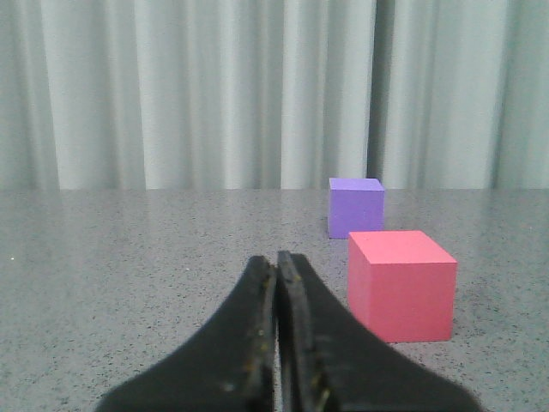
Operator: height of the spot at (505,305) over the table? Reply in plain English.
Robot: It's 0.0 cm up.
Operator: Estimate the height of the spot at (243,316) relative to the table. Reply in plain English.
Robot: It's 13.7 cm up.
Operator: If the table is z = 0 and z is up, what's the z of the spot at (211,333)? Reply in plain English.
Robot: It's 13.7 cm up.
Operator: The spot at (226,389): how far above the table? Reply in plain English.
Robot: It's 14.1 cm up.
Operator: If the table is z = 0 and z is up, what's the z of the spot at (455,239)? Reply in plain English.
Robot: Its height is 0.0 cm.
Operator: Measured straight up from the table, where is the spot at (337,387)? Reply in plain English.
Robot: It's 14.0 cm up.
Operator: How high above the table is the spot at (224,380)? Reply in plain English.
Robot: Its height is 14.0 cm.
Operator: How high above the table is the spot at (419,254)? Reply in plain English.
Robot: Its height is 6.0 cm.
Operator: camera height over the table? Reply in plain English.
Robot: It's 17.9 cm up.
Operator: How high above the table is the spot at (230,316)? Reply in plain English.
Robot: Its height is 13.6 cm.
